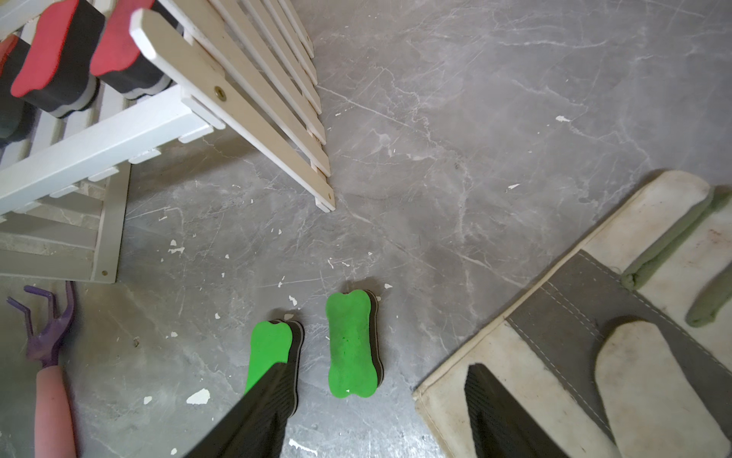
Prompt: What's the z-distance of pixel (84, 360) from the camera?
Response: approximately 0.289 meters

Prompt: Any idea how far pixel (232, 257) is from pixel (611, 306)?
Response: approximately 0.324 meters

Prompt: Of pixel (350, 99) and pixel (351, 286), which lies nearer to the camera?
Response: pixel (351, 286)

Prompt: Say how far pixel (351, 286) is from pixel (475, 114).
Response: approximately 0.187 meters

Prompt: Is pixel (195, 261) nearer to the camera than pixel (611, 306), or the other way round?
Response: pixel (611, 306)

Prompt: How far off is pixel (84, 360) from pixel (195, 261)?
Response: approximately 0.166 meters

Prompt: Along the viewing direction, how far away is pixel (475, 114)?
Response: approximately 0.239 meters

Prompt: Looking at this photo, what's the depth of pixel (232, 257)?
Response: approximately 0.271 meters

